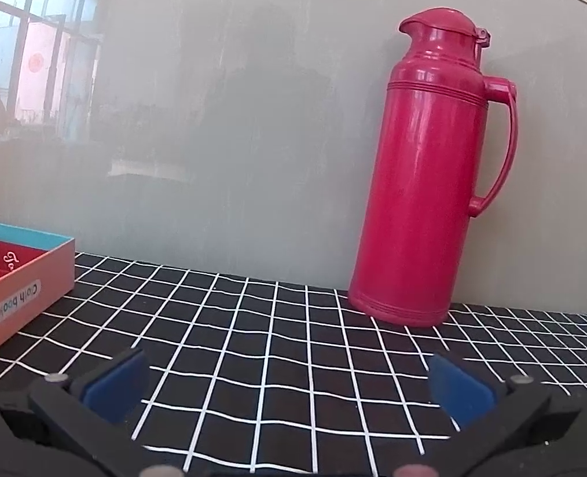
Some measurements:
Range to the point at x=332, y=307 (centimetres)? Reply in plain English.
Answer: The point at x=332, y=307 sits about 51.4 centimeters away.
How far would I have to move to get from the point at x=396, y=371 to the point at x=87, y=389 in a straight line (centimetres)? Reply in plain English.
Answer: Just about 33.7 centimeters.
Measure the straight-line distance from the point at x=110, y=119 to the point at x=332, y=307. (in centimetres) Reply in plain English.
Answer: Estimated: 40.2 centimeters.
I'd like to know which is nearer the camera: the point at x=110, y=119 or the point at x=87, y=389. Reply in plain English.
Answer: The point at x=87, y=389 is nearer the lens.
Where along the depth axis is the point at x=101, y=112, counting from the camera (centimetres)? Reply in plain English.
Answer: It's about 55.9 centimeters away.
